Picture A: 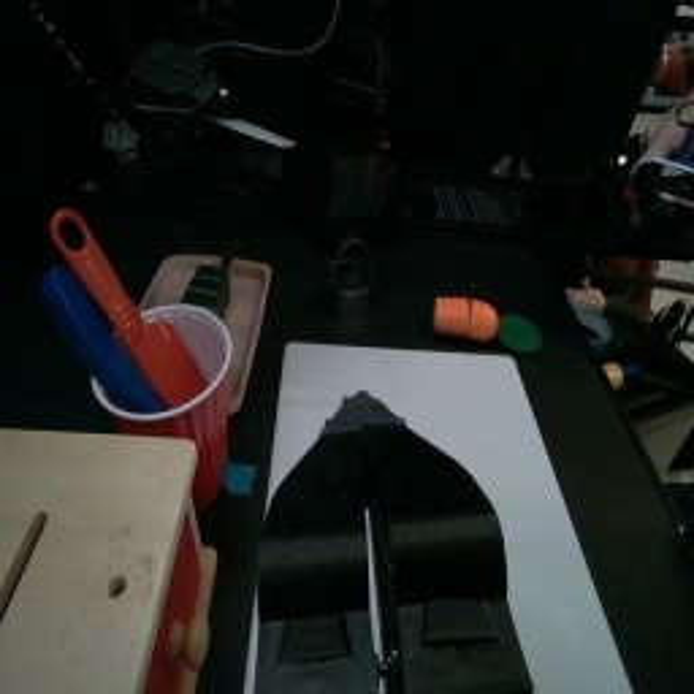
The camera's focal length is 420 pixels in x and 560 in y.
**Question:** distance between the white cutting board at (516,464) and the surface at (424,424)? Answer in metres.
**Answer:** 0.090

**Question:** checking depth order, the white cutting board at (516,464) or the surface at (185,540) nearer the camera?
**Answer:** surface at (185,540)

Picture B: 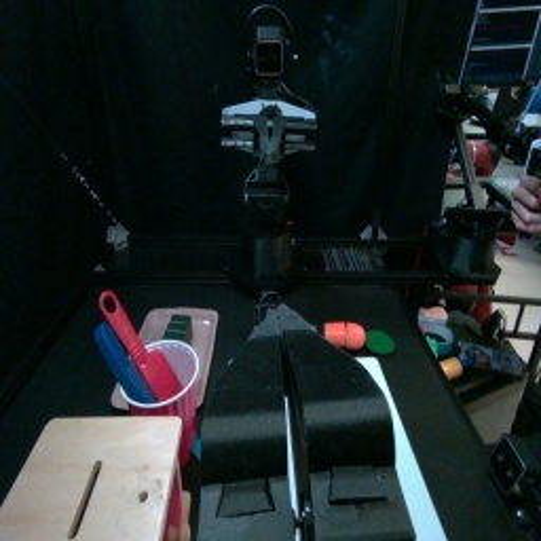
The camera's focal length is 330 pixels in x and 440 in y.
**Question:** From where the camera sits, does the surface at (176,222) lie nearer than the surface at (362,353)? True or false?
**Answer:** False

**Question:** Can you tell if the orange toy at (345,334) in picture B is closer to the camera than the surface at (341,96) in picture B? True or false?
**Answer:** True

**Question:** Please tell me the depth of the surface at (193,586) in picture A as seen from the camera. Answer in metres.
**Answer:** 0.281

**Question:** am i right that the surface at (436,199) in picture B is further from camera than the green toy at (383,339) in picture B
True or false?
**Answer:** True

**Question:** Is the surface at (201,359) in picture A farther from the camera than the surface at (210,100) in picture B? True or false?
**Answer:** False

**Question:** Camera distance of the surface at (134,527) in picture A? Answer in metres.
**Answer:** 0.223

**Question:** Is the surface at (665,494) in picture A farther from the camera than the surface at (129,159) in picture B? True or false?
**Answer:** False

